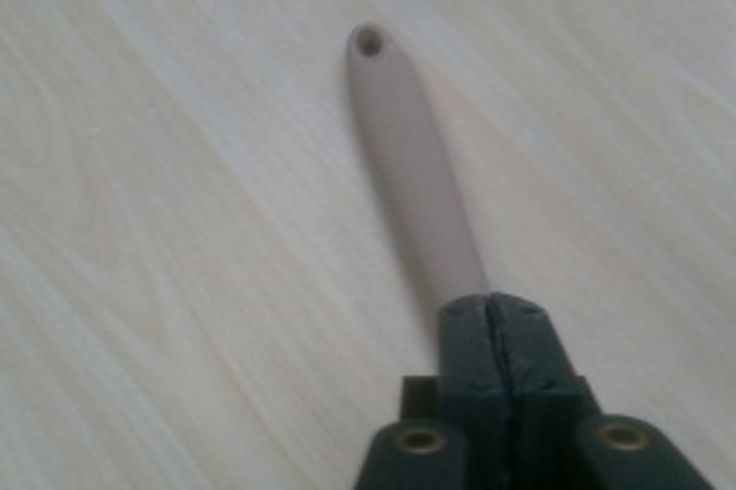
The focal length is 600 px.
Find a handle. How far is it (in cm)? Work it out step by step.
Pixel: (412, 153)
Edges: (375, 185), (449, 158)
Span in the image = √((449 - 375)² + (185 - 158)²) = 79 px
Physical span ≈ 2.6 cm
Distance = focal length × physical span / span in the image = 600 × 2.6 / 79 = 19.7 cm
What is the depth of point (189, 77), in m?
0.212
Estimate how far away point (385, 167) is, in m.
0.194
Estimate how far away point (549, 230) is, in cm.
19.5
